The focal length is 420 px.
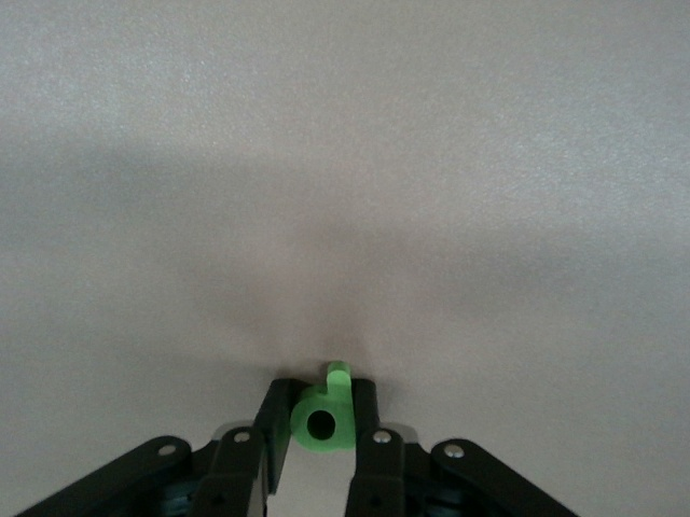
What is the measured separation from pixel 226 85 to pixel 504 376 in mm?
141

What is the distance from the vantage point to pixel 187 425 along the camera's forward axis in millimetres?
159

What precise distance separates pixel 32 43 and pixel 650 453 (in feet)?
0.86

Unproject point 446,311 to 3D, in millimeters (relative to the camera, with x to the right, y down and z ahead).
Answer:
(35, 17, 150)

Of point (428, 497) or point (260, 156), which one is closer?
point (428, 497)

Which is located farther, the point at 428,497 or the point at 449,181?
the point at 449,181

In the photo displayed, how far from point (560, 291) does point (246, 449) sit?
116 mm

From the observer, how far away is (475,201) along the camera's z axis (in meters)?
0.14

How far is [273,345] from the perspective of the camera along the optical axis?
15.3cm

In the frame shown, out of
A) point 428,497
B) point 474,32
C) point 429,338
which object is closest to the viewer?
point 428,497

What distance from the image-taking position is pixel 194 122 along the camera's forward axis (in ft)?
0.45

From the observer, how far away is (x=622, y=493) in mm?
164

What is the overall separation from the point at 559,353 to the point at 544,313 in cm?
1.7

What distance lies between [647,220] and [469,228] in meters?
0.06

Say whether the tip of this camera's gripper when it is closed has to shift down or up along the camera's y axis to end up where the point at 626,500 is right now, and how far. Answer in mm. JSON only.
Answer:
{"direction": "down", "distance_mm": 32}

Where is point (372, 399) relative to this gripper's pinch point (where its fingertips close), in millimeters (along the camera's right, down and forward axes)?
(19, -14, -18)

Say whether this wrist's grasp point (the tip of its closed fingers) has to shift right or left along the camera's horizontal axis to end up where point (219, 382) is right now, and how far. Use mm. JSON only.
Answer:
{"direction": "left", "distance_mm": 38}

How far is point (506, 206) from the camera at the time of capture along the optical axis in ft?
0.47

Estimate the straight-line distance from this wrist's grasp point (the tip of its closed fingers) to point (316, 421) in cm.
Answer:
1.2

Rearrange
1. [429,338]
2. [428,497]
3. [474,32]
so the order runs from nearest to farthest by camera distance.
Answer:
1. [428,497]
2. [474,32]
3. [429,338]

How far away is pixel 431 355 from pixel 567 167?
8.0 cm

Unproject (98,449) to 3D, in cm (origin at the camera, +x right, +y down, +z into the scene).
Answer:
(-9.8, 7.3, 16.2)

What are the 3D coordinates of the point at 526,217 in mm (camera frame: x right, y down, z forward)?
(61, -16, 143)

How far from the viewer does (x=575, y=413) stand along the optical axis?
157mm

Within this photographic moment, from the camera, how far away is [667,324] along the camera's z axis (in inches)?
5.90

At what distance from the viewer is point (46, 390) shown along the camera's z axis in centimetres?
15.7
